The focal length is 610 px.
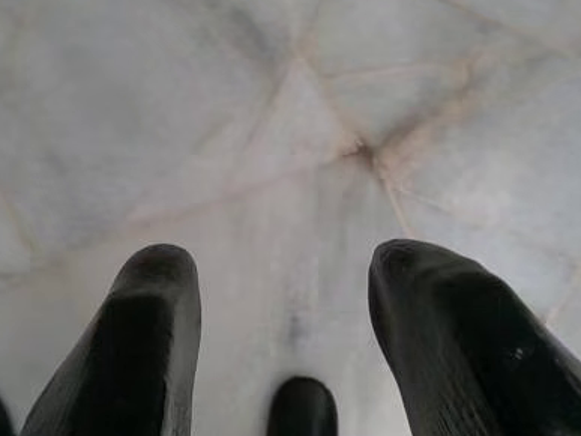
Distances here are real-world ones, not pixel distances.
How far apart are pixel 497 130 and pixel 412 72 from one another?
117mm

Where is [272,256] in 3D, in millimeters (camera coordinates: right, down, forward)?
(-22, 42, 670)

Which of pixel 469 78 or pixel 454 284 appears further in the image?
pixel 469 78

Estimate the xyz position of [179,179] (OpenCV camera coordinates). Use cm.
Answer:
(-12.9, -4.4, 67.8)

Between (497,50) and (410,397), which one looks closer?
(410,397)

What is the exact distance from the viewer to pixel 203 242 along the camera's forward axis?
0.667 metres

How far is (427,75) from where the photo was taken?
724 millimetres

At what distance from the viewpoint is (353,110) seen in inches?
27.90

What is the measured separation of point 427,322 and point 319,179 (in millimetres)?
613

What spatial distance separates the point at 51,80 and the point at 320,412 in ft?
1.598

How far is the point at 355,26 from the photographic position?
28.80 inches

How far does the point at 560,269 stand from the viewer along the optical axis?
2.277ft

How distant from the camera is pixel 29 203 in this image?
0.658 metres

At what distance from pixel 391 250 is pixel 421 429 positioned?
27 mm

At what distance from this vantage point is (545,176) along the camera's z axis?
71.3cm

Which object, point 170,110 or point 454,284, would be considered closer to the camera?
point 454,284

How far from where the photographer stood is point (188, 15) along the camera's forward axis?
72.1cm

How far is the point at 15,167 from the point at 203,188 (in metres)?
0.220

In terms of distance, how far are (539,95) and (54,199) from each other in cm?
57.3

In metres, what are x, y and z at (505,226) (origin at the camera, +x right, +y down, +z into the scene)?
(0.235, 0.009, 0.697)

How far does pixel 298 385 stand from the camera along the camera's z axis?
0.641m
